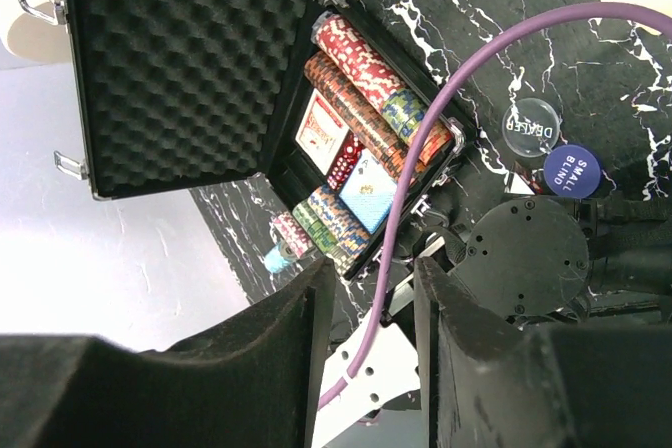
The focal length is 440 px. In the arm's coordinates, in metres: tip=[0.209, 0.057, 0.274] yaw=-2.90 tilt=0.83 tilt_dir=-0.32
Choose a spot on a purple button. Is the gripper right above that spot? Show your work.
Purple button: at (571, 168)
Where the gripper would land: (617, 118)
Offset right in the image ≈ -0.026 m
Offset up in the image ≈ -0.045 m
Image right, in the arm's axes = (cos(yaw), sin(yaw)) = (cos(-2.90), sin(-2.90)) = (-0.971, -0.239)
Image up, in the arm's axes = (-sin(yaw), cos(yaw)) = (0.239, -0.971)
Move = offset right × image right + offset up × image up = -0.026 × (-0.971, -0.239) + (-0.045) × (0.239, -0.971) = (0.014, 0.050) m
Target = tip + move = (0.209, 0.057) + (0.014, 0.050) = (0.223, 0.107) m
Distance to move = √(0.014² + 0.050²) = 0.052 m
Lined up (within 0.02 m)? 0.052 ≥ 0.02, so no
